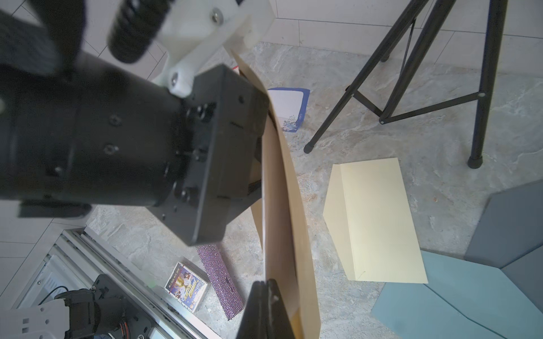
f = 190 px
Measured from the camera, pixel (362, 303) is 340 millimetres away.
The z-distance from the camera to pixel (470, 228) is 336 millimetres.
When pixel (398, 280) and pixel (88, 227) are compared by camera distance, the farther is pixel (88, 227).
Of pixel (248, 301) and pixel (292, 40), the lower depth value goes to pixel (248, 301).
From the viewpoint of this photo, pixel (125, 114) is 72 millimetres away.
